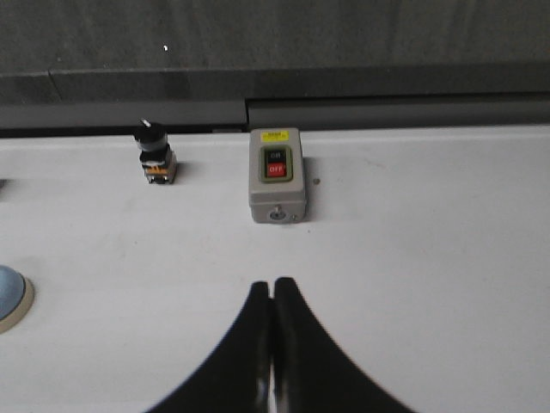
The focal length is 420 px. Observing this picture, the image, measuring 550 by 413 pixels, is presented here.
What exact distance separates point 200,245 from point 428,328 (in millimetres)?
230

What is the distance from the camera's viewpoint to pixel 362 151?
0.527m

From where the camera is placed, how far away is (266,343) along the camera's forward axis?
0.266ft

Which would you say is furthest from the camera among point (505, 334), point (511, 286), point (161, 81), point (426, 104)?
point (426, 104)

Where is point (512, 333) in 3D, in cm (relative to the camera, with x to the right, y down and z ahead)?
(20.5, 11.6, 36.4)

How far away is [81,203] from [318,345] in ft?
1.520

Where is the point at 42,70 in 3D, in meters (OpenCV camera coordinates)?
(-0.266, -0.146, 0.494)

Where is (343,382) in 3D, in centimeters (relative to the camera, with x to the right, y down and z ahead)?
(1.1, 3.0, 6.8)

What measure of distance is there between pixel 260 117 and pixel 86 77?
0.692 feet

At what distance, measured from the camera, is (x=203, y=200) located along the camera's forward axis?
48.0 cm

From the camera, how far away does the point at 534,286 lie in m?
0.393

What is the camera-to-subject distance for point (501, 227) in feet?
1.445

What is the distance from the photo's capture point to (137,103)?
531mm

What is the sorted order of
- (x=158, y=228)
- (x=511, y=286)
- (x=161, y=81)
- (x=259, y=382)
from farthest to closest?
(x=161, y=81) → (x=158, y=228) → (x=511, y=286) → (x=259, y=382)

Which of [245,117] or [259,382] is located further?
[245,117]

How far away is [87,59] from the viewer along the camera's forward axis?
506 millimetres

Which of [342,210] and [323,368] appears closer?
[323,368]

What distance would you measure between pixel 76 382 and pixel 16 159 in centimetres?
31.7

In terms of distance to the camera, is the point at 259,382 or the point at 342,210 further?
the point at 342,210

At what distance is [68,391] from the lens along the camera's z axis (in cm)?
34.4

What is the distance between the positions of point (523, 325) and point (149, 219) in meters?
0.373

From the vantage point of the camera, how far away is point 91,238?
0.449 meters

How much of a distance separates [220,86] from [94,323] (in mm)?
287
